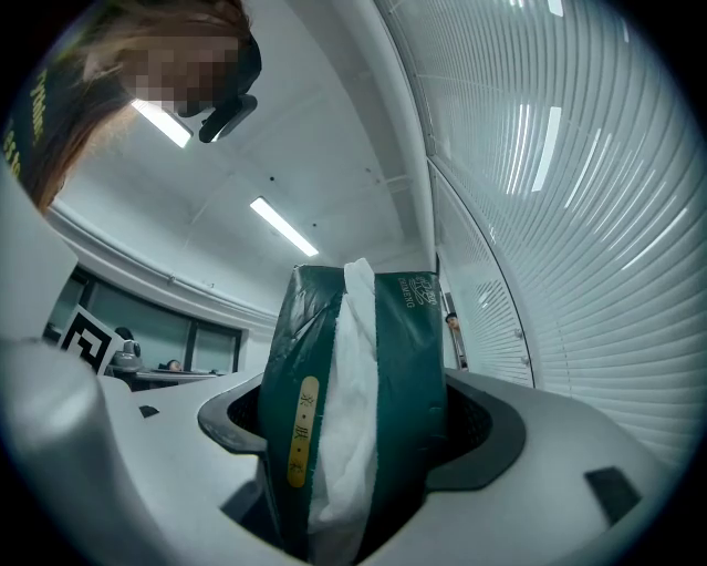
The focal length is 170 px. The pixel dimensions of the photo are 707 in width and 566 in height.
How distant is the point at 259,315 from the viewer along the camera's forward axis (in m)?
2.632

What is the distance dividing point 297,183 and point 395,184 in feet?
4.712

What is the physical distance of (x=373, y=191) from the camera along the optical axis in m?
2.368

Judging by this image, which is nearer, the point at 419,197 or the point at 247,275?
the point at 419,197

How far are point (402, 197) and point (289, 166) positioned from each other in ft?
5.758

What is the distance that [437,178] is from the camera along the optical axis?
1057mm

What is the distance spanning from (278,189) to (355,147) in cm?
122.8

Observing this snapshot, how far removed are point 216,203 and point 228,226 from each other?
1.628 feet

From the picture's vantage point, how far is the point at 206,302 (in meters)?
2.053

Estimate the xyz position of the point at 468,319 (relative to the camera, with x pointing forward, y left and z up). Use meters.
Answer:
(1.216, -0.960, -0.301)

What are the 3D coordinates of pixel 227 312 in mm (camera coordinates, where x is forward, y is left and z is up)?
(2357, 2074, -481)

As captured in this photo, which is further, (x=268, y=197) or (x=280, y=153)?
(x=268, y=197)

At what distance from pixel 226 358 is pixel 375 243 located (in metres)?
3.629

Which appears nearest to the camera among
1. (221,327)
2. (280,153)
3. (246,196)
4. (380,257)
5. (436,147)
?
(436,147)

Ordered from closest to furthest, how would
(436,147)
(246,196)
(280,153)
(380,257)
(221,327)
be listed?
(436,147) → (280,153) → (246,196) → (221,327) → (380,257)

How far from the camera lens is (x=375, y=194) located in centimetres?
241.5

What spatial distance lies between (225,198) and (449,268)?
3.110 meters

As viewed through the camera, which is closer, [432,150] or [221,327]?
[432,150]

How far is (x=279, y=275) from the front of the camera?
3.610 meters

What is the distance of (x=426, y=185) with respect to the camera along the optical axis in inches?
49.88

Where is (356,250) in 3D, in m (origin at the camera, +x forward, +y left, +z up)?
(3.637, -0.073, 0.705)

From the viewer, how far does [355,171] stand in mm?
2064

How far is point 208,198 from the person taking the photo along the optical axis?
1.898 meters
